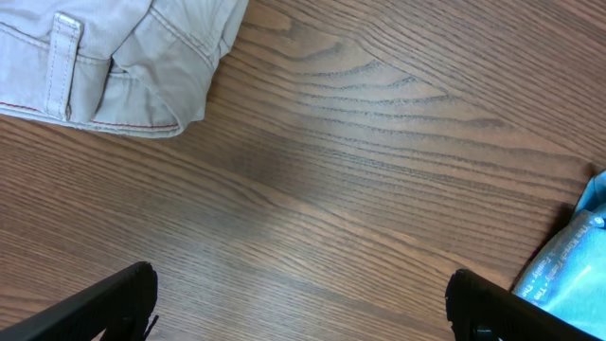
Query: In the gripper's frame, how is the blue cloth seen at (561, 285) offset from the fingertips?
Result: 8.8 in right; 5.2 in down; 4.9 in forward
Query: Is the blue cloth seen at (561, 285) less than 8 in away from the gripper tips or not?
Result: no
